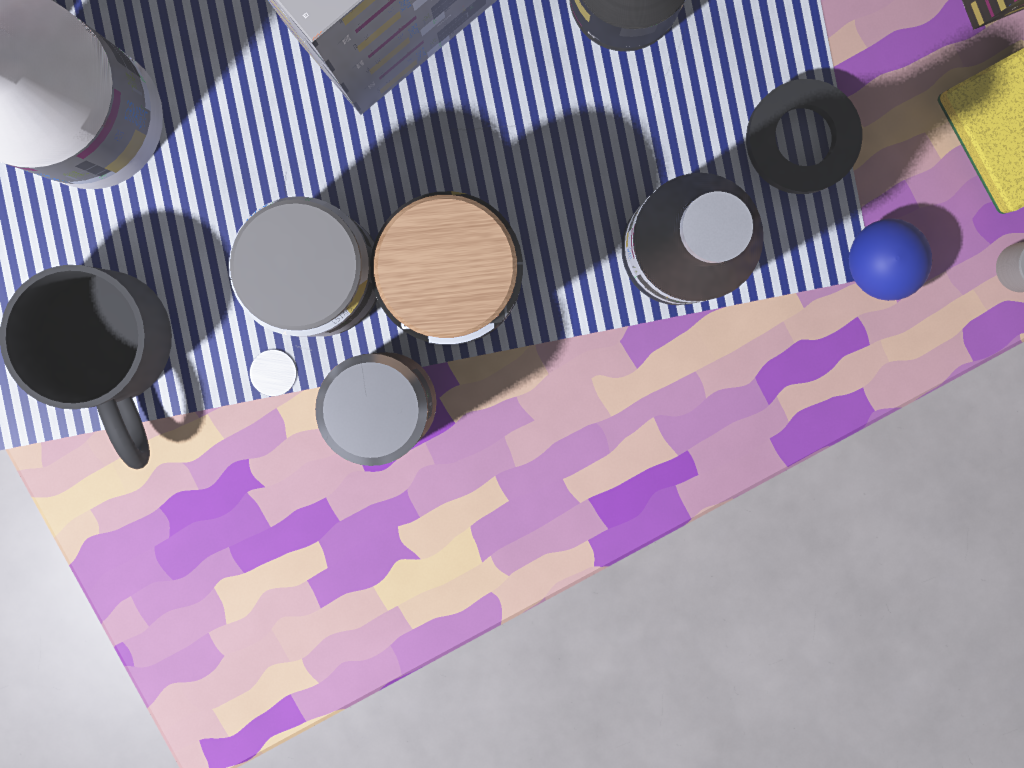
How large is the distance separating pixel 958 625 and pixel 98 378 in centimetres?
99.3

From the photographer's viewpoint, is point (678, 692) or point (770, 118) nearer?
point (770, 118)

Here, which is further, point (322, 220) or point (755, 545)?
point (755, 545)

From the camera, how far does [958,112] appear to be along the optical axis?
115.8 centimetres

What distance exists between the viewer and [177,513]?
1.190 meters

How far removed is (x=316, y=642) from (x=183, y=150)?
0.270m

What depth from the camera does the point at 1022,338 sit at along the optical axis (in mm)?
1188

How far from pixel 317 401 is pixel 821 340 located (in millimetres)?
289

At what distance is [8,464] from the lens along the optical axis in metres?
1.939

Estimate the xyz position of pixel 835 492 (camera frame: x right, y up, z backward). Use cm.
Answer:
(28.0, -9.4, -193.9)

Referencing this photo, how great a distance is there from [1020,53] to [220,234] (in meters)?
0.428

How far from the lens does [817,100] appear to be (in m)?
1.166

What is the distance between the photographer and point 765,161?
116.6cm

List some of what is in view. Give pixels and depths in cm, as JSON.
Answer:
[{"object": "bottle", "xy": [692, 240], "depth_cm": 95.5}, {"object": "jar", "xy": [446, 268], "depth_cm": 104.9}]

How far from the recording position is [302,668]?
119.1 cm

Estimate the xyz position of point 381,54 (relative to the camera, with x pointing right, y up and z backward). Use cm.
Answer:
(-6.1, 15.5, -105.4)

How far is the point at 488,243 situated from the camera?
1.049 m
